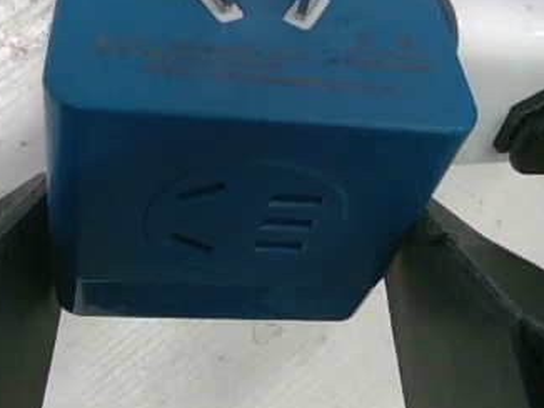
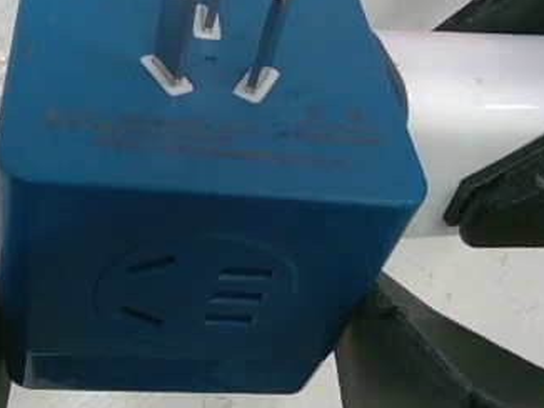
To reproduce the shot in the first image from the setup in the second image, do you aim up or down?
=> down
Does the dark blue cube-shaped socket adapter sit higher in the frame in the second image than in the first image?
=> no
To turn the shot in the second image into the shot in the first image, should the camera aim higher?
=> no
